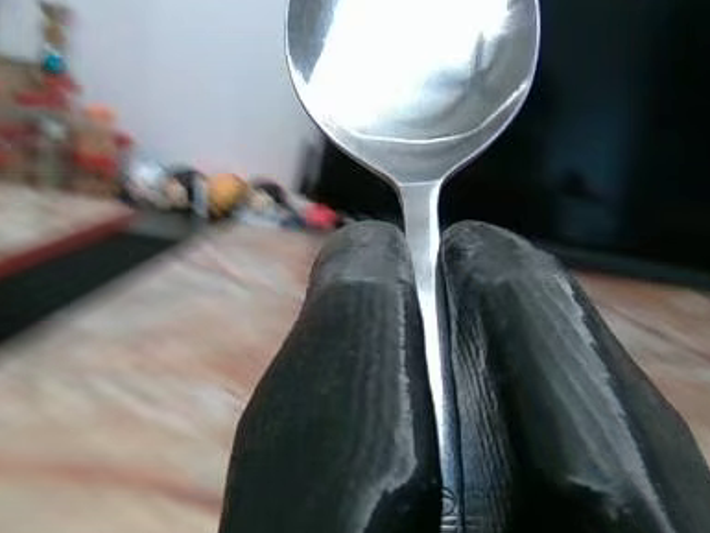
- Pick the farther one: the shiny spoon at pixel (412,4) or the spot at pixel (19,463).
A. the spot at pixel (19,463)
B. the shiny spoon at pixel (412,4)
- A. the spot at pixel (19,463)
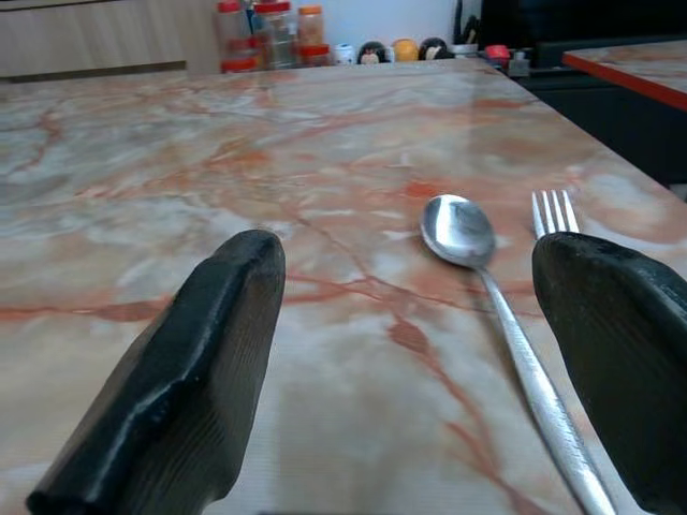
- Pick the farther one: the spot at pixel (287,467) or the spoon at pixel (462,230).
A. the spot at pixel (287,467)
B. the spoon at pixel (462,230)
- B. the spoon at pixel (462,230)
